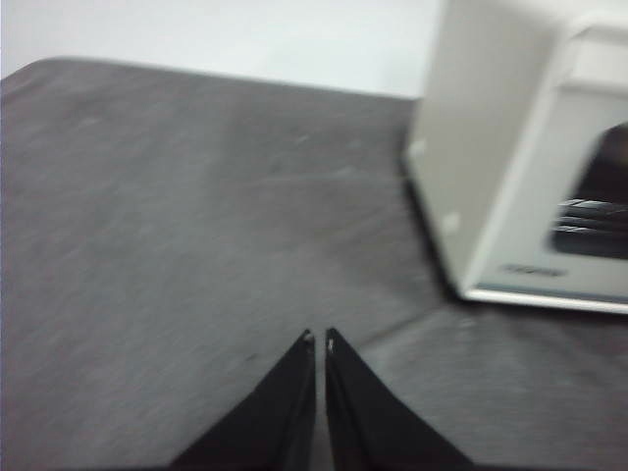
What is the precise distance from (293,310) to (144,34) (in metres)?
0.522

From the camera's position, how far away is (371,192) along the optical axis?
1.476 ft

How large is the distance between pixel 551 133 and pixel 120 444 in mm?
267

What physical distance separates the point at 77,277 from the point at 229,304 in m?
0.106

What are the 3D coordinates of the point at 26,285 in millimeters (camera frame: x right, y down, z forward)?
(-195, 32, 295)

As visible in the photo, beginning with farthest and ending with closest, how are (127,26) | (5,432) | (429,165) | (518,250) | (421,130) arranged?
(127,26) > (421,130) > (429,165) > (518,250) > (5,432)

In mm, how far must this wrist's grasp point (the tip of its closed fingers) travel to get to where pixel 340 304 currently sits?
195

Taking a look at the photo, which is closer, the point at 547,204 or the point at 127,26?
the point at 547,204

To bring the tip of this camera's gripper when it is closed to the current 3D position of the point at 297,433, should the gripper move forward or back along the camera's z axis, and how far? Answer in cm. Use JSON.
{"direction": "back", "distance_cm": 3.7}

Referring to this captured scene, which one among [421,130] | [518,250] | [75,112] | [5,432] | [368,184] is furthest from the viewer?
[75,112]

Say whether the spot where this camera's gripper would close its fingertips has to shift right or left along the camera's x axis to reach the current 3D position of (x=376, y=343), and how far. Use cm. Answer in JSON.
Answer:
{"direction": "right", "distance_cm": 3.5}

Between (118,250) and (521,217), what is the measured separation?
0.913 feet

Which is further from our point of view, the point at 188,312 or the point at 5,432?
the point at 188,312

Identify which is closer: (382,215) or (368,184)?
(382,215)

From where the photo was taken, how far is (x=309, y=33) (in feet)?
2.093

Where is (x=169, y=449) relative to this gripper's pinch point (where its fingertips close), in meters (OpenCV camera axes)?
(-0.076, 0.076, 0.098)

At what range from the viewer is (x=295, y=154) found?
0.497m

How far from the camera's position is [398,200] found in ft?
1.464

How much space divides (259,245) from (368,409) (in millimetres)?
286

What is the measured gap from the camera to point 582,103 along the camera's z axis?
0.718 feet

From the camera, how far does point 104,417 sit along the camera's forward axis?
23.0 cm

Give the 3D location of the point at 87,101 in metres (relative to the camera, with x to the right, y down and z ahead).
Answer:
(-0.280, -0.161, 0.537)

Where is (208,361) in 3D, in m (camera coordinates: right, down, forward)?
(-0.067, 0.075, 0.265)

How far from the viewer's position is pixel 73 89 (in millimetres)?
559

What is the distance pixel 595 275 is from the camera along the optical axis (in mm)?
288

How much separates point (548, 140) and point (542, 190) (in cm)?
3.1

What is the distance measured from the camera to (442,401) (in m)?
0.264
